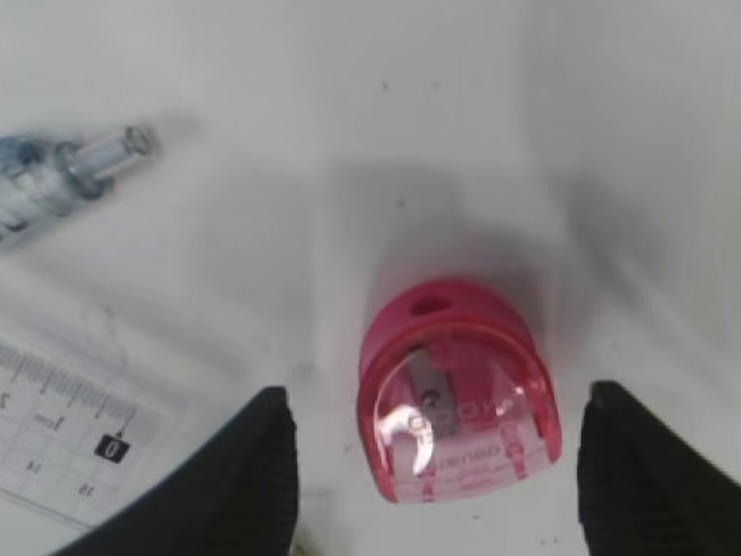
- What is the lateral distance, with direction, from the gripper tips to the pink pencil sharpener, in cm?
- 0.4 cm to the right
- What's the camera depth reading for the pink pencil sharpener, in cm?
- 12.4 cm
